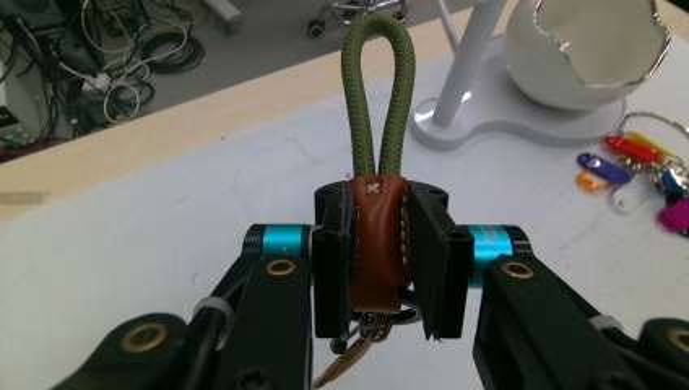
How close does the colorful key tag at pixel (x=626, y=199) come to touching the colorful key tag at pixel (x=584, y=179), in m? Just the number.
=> 0.009
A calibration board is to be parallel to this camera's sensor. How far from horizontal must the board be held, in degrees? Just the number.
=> 31
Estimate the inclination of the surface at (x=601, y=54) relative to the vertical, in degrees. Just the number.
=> 27
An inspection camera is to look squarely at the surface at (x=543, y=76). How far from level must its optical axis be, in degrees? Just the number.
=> 12
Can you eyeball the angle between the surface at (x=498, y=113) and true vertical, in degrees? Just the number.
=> 88
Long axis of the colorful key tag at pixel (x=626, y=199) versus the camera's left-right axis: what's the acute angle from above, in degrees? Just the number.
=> 30
